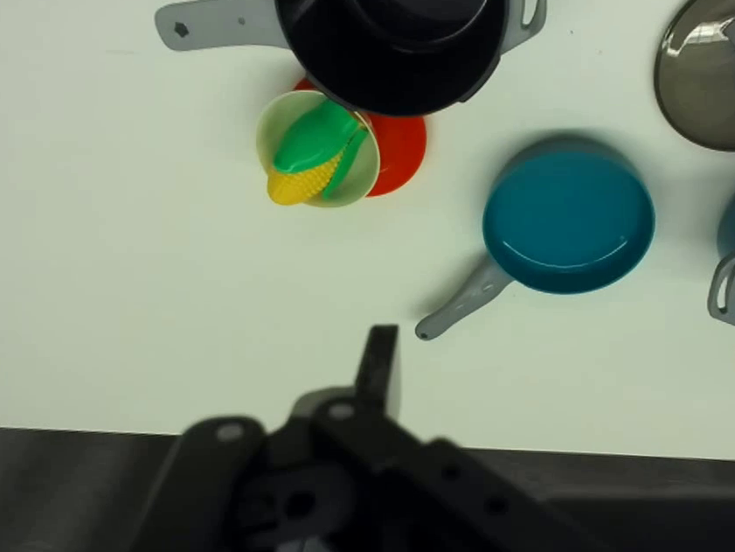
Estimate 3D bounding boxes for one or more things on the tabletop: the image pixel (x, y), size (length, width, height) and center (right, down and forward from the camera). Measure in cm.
1. blue frying pan: [568, 215], [18.2, 10.9, 2.2], [12.7, -1.7, 45.2] cm

